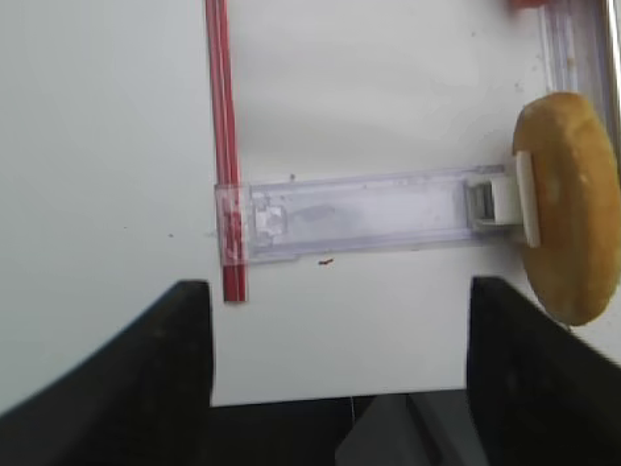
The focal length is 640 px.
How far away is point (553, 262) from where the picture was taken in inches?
9.84

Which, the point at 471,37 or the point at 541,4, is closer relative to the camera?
the point at 541,4

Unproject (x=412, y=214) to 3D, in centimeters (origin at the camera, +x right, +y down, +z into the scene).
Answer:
(4.9, -0.9, 31.0)

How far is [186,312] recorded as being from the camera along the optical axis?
0.339 feet

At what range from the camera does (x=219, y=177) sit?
1.026 ft

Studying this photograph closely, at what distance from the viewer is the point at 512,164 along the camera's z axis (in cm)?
30.5

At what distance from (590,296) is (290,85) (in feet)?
0.545

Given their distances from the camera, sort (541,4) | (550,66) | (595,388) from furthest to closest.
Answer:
(550,66), (541,4), (595,388)

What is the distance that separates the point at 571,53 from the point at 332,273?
15.9 centimetres

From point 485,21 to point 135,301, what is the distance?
0.217 m

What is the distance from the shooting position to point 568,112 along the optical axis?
0.746 feet

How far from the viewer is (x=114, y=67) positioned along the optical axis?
31.3cm

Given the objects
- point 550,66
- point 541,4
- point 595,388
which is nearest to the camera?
point 595,388

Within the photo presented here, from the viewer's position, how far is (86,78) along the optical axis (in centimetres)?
31.4

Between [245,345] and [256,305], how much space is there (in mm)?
19

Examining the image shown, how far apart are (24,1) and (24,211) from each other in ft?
0.334

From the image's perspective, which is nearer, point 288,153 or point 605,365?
point 605,365

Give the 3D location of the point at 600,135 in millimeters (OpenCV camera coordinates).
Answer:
(100, -34, 219)

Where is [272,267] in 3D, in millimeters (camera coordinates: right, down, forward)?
(-18, 16, 313)

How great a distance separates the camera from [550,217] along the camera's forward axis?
247 mm

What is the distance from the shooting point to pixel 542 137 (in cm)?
24.5

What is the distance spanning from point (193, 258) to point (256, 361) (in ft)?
0.188
